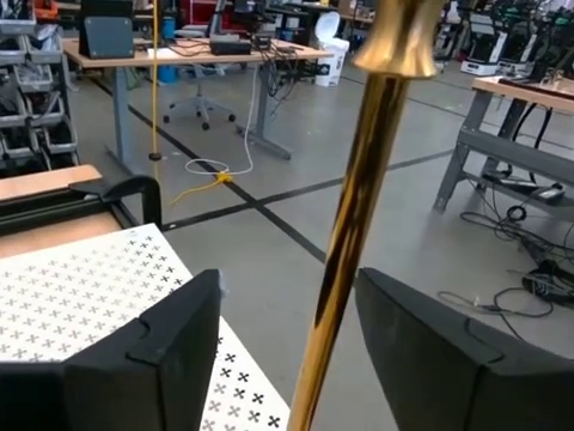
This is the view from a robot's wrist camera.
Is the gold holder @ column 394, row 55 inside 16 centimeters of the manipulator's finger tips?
yes
